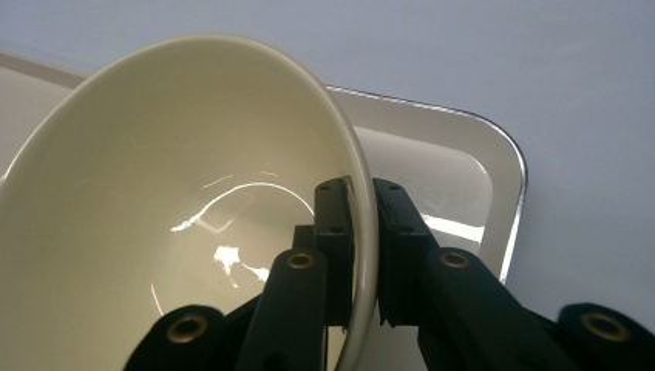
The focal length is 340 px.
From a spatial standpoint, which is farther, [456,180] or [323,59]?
[323,59]

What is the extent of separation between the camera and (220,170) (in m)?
0.175

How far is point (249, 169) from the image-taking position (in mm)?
173

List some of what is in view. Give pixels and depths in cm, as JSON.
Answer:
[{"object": "bowl", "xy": [155, 192], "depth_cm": 17.1}]

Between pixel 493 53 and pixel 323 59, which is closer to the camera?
pixel 493 53

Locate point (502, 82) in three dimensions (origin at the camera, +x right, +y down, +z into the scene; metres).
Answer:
(0.091, -0.054, 0.172)

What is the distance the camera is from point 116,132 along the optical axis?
0.501 ft

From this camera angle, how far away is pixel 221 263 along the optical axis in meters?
0.165

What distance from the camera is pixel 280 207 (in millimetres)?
167

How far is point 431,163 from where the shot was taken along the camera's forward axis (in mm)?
156

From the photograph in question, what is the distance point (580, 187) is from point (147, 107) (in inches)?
7.51

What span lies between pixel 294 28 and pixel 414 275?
0.659 ft

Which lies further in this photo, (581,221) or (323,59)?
(323,59)

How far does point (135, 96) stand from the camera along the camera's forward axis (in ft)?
0.470

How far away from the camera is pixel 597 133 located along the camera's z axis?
15.0 cm

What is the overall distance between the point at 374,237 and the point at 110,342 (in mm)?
133

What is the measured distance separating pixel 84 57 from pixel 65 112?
16.5 centimetres

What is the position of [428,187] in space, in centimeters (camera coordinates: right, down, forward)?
(4.6, 0.1, 15.1)
